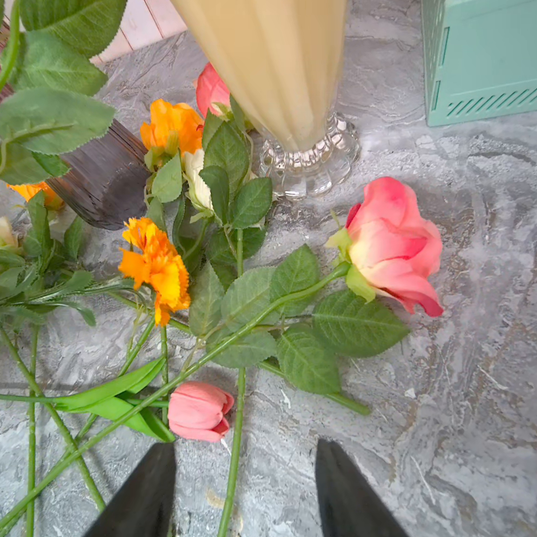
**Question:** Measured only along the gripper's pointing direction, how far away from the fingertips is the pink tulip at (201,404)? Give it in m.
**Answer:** Approximately 0.097 meters.

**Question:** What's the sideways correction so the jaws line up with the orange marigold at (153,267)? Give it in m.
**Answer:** 0.070 meters to the left, approximately.

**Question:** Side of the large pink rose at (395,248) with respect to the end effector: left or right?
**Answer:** I'd say right.

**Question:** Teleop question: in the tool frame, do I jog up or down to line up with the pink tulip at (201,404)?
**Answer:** Move the gripper down.

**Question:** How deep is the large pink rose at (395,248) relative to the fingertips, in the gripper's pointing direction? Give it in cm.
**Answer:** That'd be 11.2 centimeters.

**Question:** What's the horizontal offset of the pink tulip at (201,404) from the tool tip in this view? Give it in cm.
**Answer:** My estimate is 3.4 centimeters to the left.

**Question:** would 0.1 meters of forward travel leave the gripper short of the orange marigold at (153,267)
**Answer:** Yes

